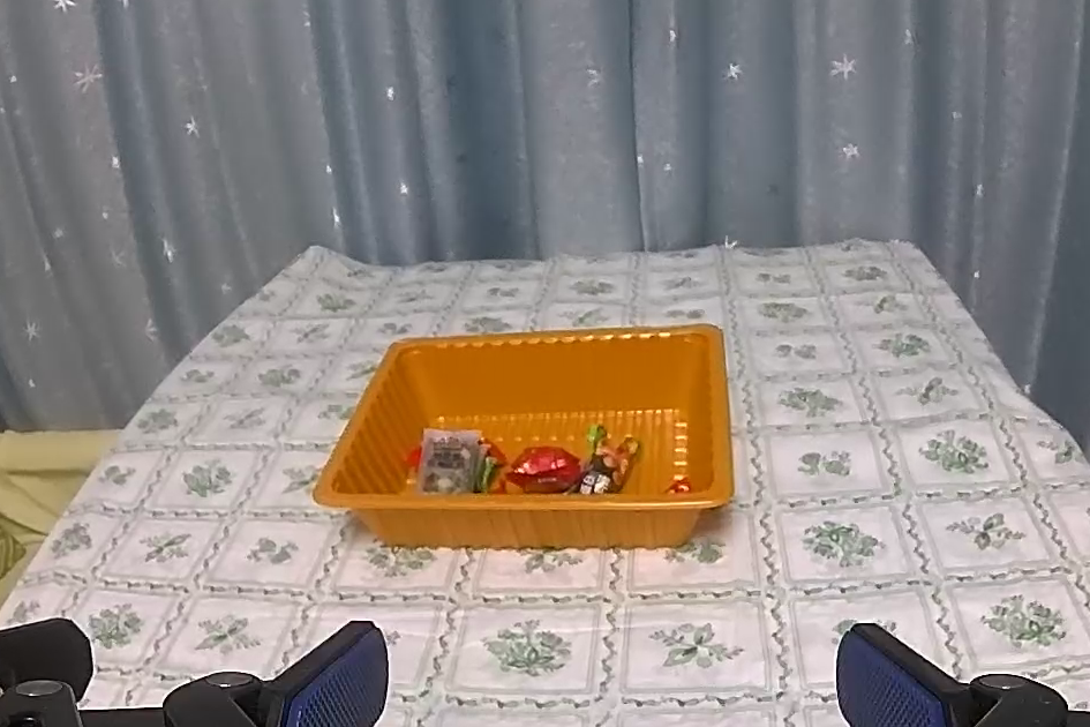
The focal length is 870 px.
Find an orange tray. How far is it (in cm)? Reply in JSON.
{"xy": [649, 383], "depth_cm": 69.4}
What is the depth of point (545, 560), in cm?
57.2
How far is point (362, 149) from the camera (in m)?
1.022
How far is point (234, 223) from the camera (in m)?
1.070
